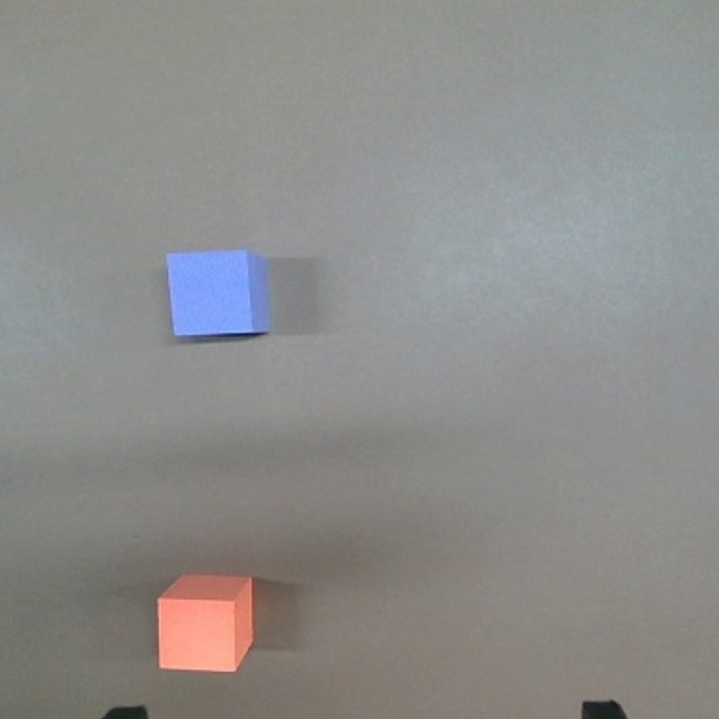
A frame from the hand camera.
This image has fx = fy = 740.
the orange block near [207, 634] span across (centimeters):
7.2
